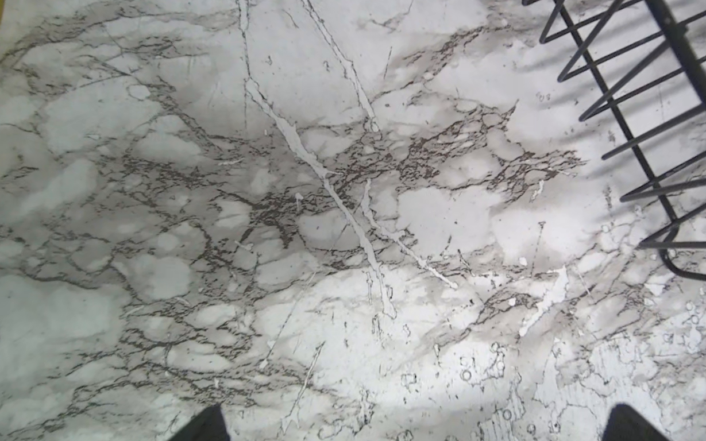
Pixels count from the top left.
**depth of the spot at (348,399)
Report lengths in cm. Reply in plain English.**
The spot at (348,399) appears at a camera distance of 21.0 centimetres.

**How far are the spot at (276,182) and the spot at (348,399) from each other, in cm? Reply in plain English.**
The estimated distance from the spot at (348,399) to the spot at (276,182) is 11.8 centimetres.

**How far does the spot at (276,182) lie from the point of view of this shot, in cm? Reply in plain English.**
From where the picture was taken, the spot at (276,182) is about 22.6 centimetres away.

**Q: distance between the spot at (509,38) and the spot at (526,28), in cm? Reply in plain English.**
The real-world distance between the spot at (509,38) and the spot at (526,28) is approximately 1.4 centimetres.

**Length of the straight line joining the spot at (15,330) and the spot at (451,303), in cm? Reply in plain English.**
The distance separating the spot at (15,330) and the spot at (451,303) is roughly 22.0 centimetres.

